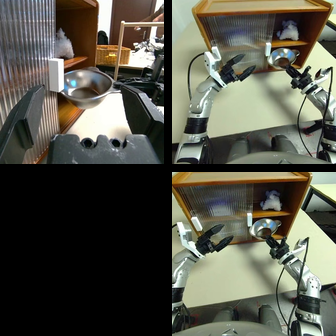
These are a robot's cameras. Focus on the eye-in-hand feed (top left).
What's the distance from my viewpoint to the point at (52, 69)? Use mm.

247

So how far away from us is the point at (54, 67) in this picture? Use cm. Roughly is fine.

24

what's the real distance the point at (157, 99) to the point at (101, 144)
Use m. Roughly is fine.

0.24

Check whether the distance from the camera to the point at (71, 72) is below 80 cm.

Yes.

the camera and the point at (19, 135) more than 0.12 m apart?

No.

